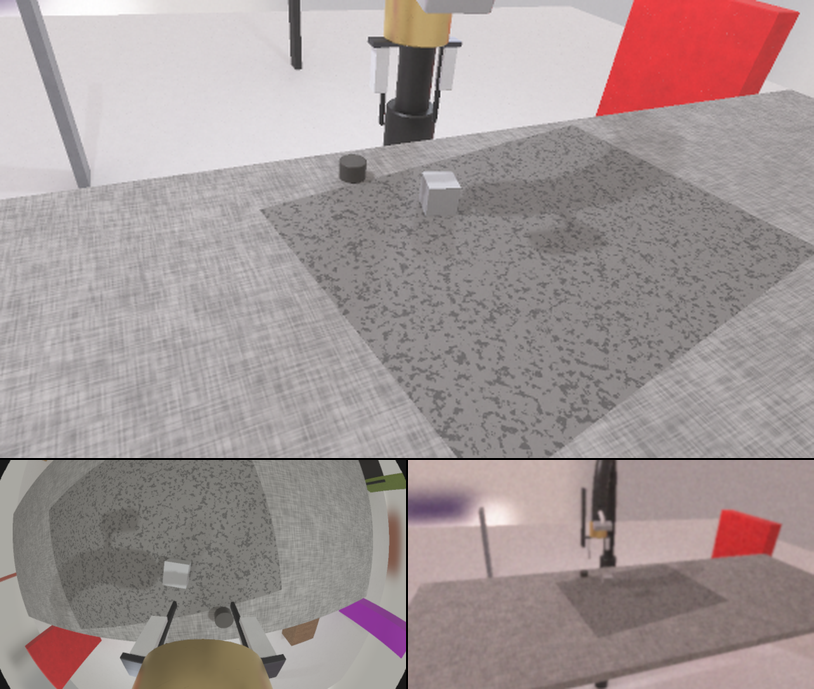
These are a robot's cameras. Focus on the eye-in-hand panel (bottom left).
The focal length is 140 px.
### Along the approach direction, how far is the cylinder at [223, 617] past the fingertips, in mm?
86 mm

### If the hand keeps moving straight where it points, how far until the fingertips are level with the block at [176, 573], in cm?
7.4 cm

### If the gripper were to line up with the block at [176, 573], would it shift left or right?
left

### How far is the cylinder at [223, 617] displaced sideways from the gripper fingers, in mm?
right: 39 mm

